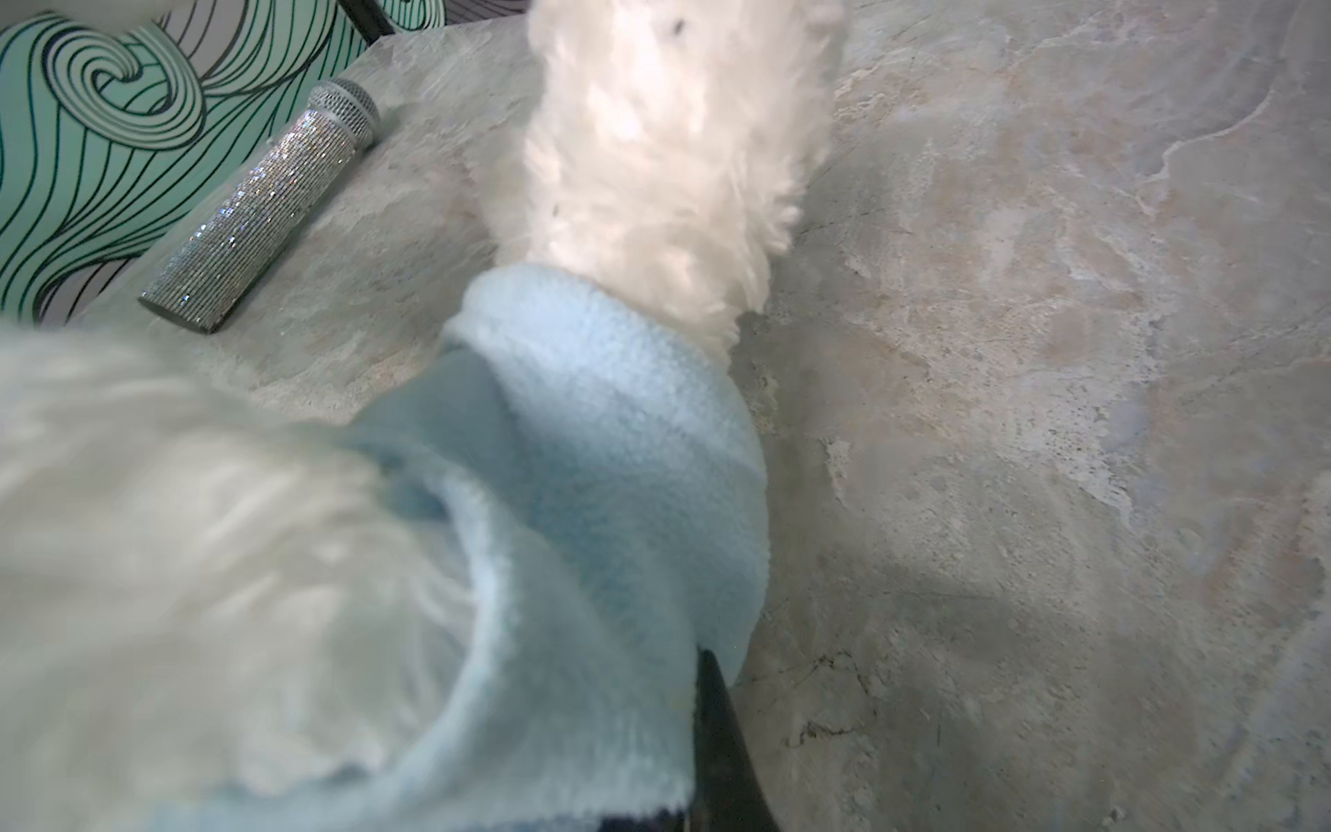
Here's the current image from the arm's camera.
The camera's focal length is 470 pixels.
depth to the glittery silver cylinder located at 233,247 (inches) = 13.1
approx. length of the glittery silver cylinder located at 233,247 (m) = 0.224
